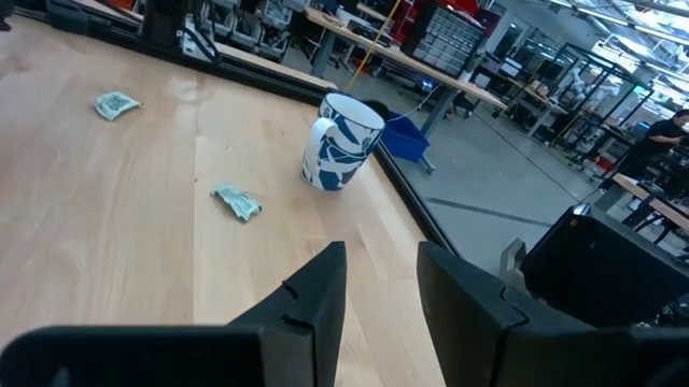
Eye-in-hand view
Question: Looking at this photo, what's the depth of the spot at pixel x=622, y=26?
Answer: Approx. 184.7 in.

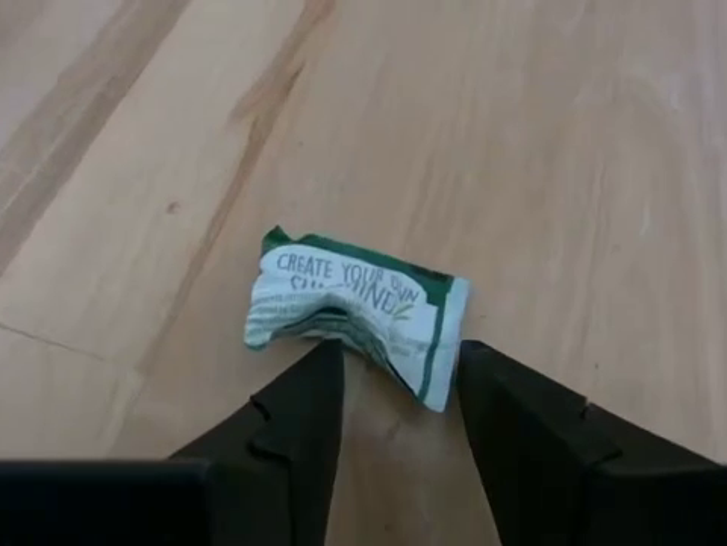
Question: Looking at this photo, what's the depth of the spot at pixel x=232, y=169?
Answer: Approx. 4.8 in.

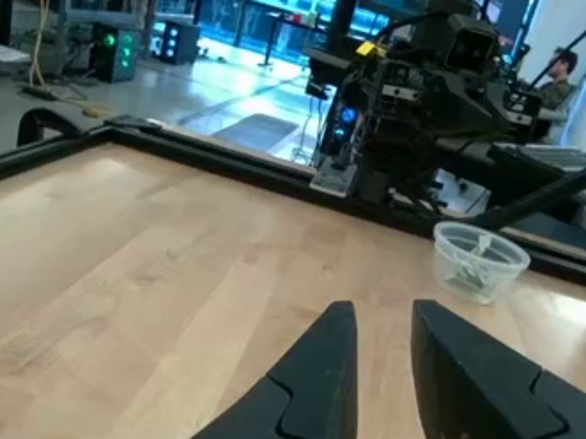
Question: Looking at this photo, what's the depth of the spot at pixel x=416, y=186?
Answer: Approx. 31.5 in.

